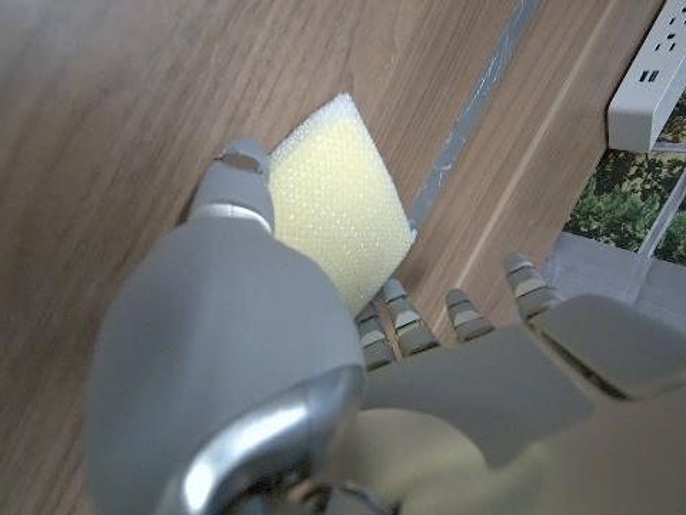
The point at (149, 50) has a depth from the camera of 114 mm.
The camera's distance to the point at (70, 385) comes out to 135 mm.
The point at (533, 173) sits 296 mm from the camera.
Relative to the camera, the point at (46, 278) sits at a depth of 119 mm.
